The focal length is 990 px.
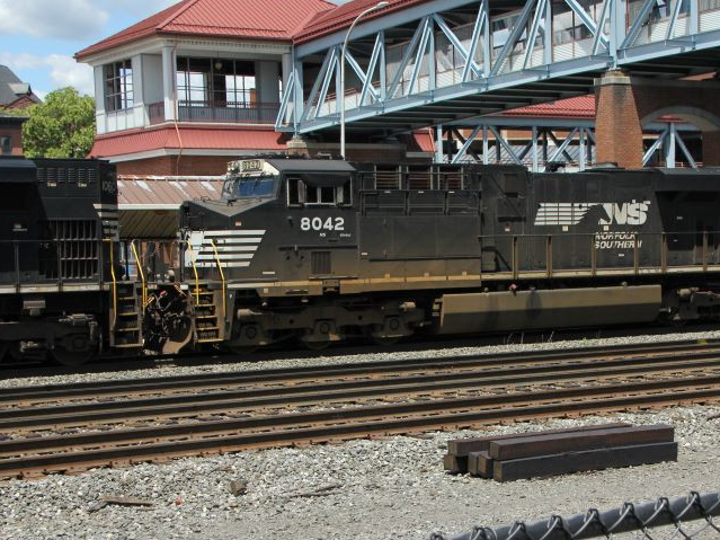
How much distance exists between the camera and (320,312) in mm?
20998

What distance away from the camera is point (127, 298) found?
1977cm

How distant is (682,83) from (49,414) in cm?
2685

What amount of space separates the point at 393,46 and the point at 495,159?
11.8m

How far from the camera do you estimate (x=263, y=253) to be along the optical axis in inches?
800

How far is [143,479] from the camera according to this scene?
1065 cm

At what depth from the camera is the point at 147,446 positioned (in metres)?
11.8

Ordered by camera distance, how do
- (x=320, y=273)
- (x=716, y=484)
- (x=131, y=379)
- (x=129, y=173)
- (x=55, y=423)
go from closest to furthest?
(x=716, y=484) < (x=55, y=423) < (x=131, y=379) < (x=320, y=273) < (x=129, y=173)

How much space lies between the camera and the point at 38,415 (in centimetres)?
1416

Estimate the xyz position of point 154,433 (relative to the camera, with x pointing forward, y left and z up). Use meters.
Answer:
(12.66, 2.59, -2.07)

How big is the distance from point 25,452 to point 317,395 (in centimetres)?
442

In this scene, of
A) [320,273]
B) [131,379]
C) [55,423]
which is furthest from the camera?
[320,273]

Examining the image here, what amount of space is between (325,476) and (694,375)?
810cm

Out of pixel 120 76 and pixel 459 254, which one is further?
pixel 120 76

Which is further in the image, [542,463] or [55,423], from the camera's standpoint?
[55,423]

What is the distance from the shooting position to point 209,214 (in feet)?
67.2

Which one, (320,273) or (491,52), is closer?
(320,273)

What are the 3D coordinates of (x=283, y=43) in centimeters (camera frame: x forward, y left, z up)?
(5278, 398, 1186)

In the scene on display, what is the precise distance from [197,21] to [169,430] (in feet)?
136

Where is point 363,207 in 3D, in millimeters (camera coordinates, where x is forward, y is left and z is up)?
(21234, -80, 1320)

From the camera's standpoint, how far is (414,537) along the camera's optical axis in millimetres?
8288

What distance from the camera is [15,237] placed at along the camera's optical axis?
19341mm

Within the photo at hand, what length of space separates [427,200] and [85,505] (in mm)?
13264
